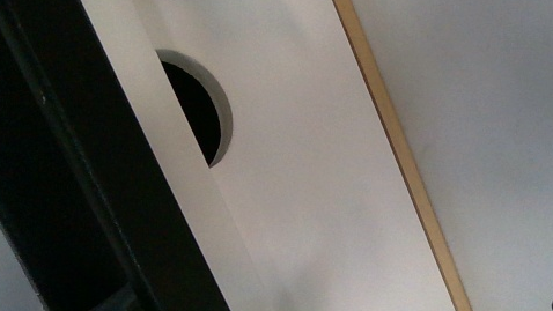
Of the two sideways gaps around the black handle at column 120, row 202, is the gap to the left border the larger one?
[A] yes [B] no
B

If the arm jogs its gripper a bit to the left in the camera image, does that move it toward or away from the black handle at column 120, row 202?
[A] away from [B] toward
B

